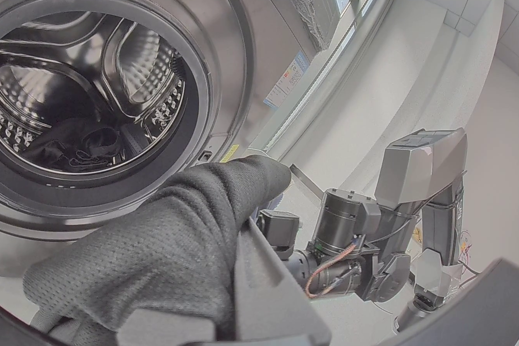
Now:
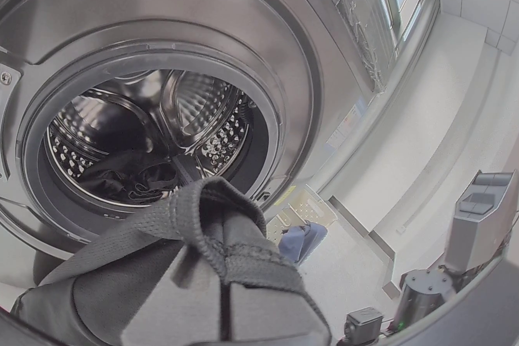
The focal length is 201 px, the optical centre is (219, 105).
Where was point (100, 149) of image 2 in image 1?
[47, 123]
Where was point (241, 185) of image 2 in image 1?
[179, 144]
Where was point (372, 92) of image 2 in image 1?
[314, 48]
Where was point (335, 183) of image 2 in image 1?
[295, 151]
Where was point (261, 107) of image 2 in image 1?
[184, 55]
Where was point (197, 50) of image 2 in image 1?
out of view
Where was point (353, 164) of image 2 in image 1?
[310, 133]
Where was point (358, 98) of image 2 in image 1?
[297, 52]
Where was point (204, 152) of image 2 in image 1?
[153, 120]
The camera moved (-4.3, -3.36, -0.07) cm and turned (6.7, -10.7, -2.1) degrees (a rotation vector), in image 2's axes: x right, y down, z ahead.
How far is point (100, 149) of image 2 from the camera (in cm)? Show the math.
Match in image 1: (47, 123)
Lens distortion: too large to triangulate
Depth by eye ≈ 49.8 cm
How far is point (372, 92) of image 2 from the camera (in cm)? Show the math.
Match in image 1: (314, 48)
Lens distortion: too large to triangulate
Depth by eye ≈ 32.7 cm
